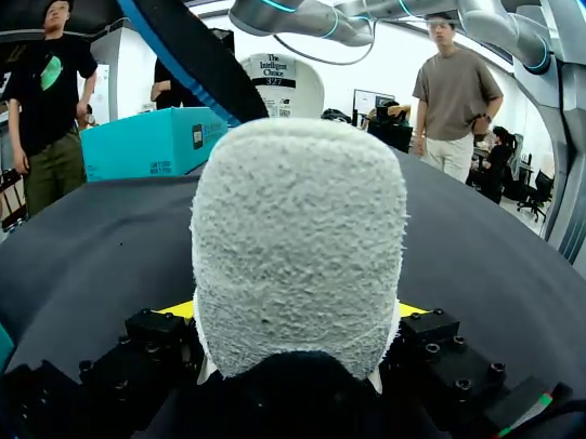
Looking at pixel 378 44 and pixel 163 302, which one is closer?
pixel 163 302

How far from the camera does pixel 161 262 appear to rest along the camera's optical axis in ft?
0.592

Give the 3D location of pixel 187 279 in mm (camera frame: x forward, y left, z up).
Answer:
(165, 84, -48)

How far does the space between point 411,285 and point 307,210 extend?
6.22 inches

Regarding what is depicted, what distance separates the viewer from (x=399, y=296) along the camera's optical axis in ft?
0.500

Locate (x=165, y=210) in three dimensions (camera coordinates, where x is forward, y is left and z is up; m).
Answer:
(0.277, 0.174, 0.011)

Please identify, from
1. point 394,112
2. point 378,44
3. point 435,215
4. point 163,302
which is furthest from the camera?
point 378,44

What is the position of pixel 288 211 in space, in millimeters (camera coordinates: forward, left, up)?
(46, 1, 2)

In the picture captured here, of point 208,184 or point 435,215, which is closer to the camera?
point 208,184

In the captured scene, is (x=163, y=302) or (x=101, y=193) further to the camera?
(x=101, y=193)

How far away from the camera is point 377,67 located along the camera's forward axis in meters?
2.552

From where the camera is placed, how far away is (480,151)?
225.4cm

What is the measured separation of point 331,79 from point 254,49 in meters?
1.149

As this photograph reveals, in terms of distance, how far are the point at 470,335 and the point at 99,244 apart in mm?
359

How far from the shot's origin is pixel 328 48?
2.450 metres

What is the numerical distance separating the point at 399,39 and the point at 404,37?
5.01 inches

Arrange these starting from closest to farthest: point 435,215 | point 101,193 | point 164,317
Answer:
point 164,317 < point 435,215 < point 101,193

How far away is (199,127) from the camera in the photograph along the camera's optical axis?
47.6 cm

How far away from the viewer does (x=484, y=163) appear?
83.36 inches

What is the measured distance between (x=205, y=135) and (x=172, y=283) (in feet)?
1.495

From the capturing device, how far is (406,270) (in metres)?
0.180

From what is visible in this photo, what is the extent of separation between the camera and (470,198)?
1.186ft

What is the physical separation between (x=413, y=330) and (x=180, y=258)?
7.42 inches
